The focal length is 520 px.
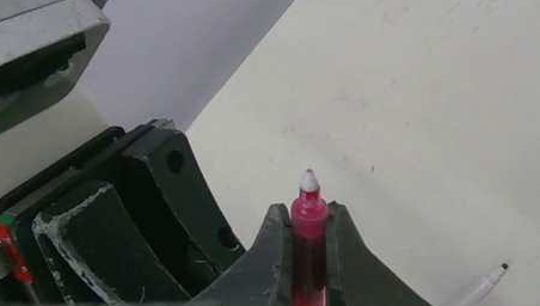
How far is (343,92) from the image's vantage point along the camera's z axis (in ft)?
1.693

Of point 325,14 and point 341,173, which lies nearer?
point 341,173

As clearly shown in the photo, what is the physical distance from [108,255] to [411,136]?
329 millimetres

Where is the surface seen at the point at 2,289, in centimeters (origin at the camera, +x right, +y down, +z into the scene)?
(-7.9, 4.1, 16.1)

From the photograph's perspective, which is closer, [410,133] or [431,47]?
[410,133]

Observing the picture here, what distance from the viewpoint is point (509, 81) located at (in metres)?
0.395

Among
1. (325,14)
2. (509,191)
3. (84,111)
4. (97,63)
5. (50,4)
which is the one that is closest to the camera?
(50,4)

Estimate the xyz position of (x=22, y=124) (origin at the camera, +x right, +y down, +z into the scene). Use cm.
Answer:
(-7.3, -0.8, 16.0)

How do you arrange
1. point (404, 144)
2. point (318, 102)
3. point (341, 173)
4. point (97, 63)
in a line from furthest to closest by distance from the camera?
1. point (97, 63)
2. point (318, 102)
3. point (341, 173)
4. point (404, 144)

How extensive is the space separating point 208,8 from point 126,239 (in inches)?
24.26

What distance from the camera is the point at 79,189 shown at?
15.6 centimetres

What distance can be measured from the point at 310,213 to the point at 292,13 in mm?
571

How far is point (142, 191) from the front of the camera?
173mm

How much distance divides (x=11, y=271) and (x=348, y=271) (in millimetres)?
105

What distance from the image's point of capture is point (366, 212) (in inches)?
16.54

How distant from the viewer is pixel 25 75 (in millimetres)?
133

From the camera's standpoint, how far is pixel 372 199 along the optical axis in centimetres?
42.4

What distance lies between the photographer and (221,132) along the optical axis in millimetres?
619

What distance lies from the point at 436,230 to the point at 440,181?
0.041m

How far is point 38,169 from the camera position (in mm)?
164

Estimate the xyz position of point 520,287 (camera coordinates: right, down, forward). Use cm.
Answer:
(15.9, 8.5, 31.2)

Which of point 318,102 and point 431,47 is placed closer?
point 431,47

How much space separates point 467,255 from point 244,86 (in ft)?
1.222
